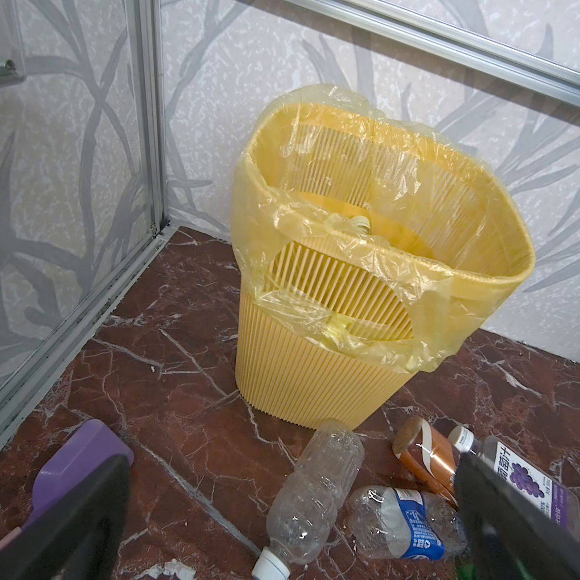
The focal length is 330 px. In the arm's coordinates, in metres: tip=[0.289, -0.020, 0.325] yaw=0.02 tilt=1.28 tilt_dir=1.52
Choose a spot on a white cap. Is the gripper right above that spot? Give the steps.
White cap: pixel (268, 558)
Going straight down, the gripper lands: below the image
Offset right in the image ≈ 0.049 m
Offset up in the image ≈ 0.024 m
Image right, in the arm's axes = (cos(yaw), sin(yaw)) = (cos(0.02), sin(0.02)) = (1.000, 0.020)
Image up, in the arm's axes = (-sin(yaw), cos(yaw)) = (-0.020, 1.000)
Move = offset right × image right + offset up × image up = 0.049 × (1.000, 0.020) + 0.024 × (-0.020, 1.000) = (0.049, 0.025) m
Target = tip + move = (0.289, -0.020) + (0.049, 0.025) = (0.338, 0.005) m
Length of the move = √(0.049² + 0.025²) = 0.055 m
Lined up (within 0.02 m)? 0.055 ≥ 0.02, so no
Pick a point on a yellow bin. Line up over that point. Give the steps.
Yellow bin: pixel (407, 208)
Going straight down, the gripper lands: below the image
Offset right in the image ≈ 0.182 m
Offset up in the image ≈ 0.341 m
Image right, in the arm's axes = (cos(yaw), sin(yaw)) = (cos(0.02), sin(0.02)) = (1.000, 0.020)
Image up, in the arm's axes = (-sin(yaw), cos(yaw)) = (-0.020, 1.000)
Move = offset right × image right + offset up × image up = 0.182 × (1.000, 0.020) + 0.341 × (-0.020, 1.000) = (0.175, 0.345) m
Target = tip + move = (0.289, -0.020) + (0.175, 0.345) = (0.464, 0.325) m
Length of the move = √(0.175² + 0.345²) = 0.387 m
Already lined up (within 0.02 m)? 0.387 ≥ 0.02, so no
